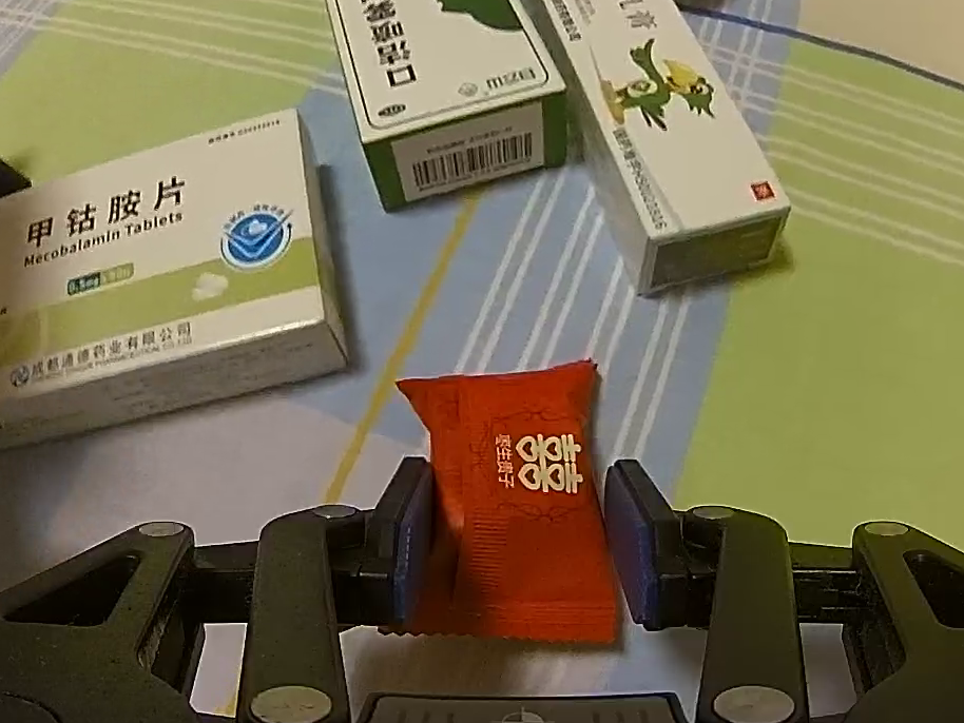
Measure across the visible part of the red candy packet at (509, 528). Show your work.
Physical size ≈ 5.1 cm
Edge pixels: (503, 373), (514, 641)
Size in the image = √((514 - 503)² + (641 - 373)²) = 268 px
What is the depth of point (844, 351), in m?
0.19
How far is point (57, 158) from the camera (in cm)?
24.2
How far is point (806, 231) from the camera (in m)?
0.21
